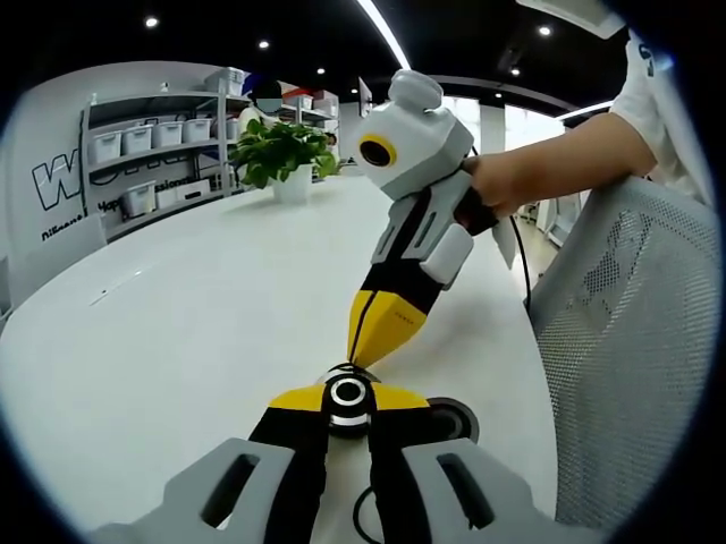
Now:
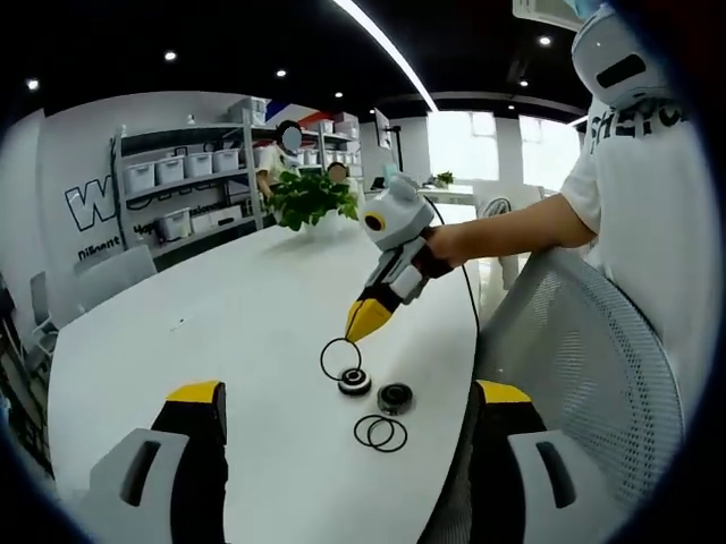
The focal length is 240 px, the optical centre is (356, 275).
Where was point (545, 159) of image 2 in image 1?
hidden
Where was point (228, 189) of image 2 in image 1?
[198, 163]
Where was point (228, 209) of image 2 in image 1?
[196, 183]
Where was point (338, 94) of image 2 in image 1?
[320, 70]
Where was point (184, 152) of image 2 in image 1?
[154, 122]
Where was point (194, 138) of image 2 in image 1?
[167, 109]
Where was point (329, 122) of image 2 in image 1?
[308, 98]
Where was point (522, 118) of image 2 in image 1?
[508, 107]
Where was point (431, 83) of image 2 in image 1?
[419, 65]
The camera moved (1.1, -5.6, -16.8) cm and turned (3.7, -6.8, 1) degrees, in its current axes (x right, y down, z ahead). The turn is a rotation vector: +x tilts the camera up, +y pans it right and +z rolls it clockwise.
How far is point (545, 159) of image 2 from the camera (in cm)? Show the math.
Same point in image 1: hidden, so can't triangulate
Estimated depth ≈ 381.7 cm
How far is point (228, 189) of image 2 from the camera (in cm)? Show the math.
Same point in image 1: (198, 163)
Lens distortion: too large to triangulate
Estimated depth ≈ 259.7 cm
